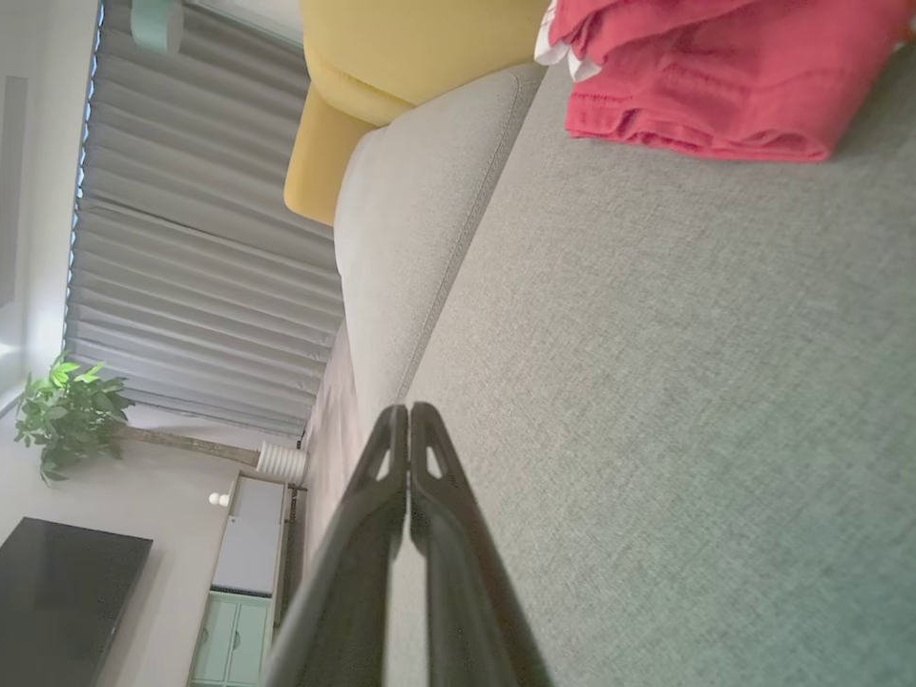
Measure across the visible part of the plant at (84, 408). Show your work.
True size ≈ 70.8 cm
Opposite edges: (17, 434), (121, 394)
Apparent size = √((121 − 17)² + (434 − 394)²) = 111 px
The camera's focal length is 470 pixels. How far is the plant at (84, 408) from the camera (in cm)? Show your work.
Depth = focal length × true size ÷ apparent size = 470 × 70.8 ÷ 111 = 299.8 cm
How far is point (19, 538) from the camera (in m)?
2.456
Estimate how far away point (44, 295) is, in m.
3.340
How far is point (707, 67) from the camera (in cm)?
15.9
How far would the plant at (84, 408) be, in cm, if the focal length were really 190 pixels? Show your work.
Depth = focal length × true size ÷ apparent size = 190 × 70.8 ÷ 111 = 121.2 cm
